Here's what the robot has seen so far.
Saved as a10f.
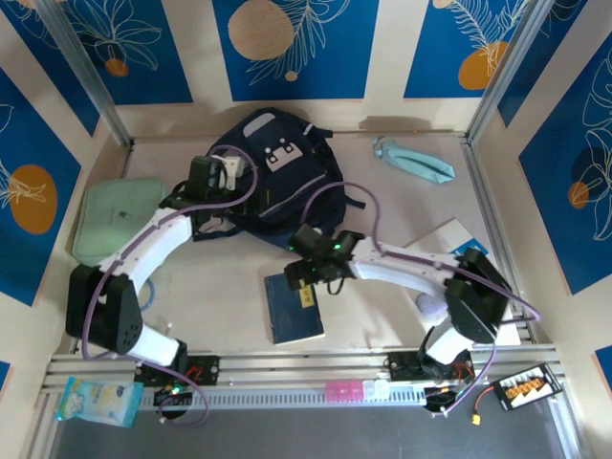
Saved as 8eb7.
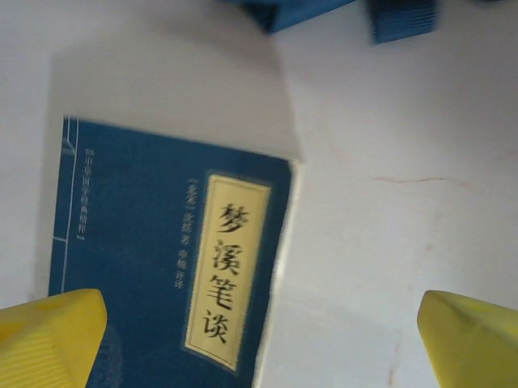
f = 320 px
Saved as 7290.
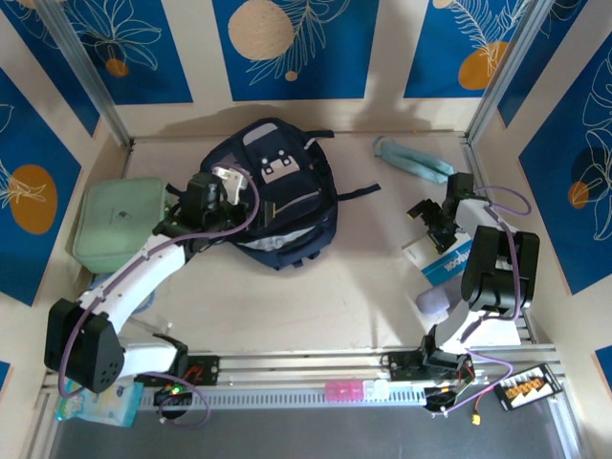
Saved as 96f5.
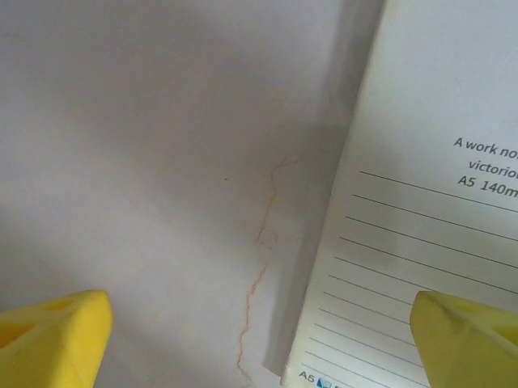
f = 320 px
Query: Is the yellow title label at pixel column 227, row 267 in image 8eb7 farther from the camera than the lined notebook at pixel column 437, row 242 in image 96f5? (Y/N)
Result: Y
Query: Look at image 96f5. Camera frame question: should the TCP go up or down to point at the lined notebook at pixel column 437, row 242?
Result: up
